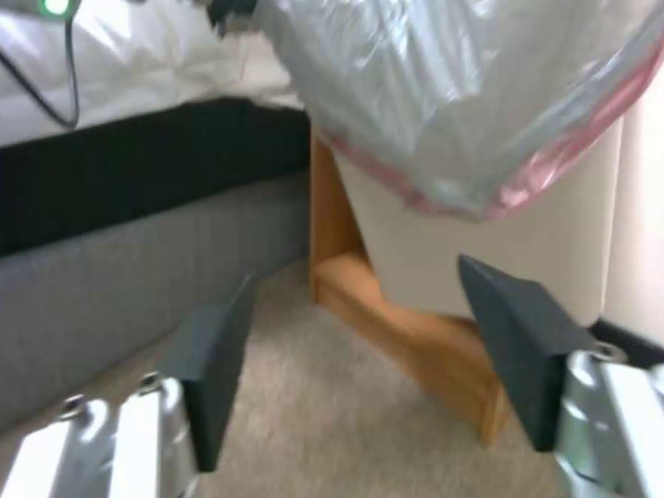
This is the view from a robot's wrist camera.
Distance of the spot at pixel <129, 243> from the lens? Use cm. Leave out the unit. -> 55.4
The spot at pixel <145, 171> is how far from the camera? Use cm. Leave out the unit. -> 52.5
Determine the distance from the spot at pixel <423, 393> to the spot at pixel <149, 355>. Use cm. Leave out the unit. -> 47.6
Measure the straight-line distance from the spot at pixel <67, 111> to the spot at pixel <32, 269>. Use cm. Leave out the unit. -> 17.9
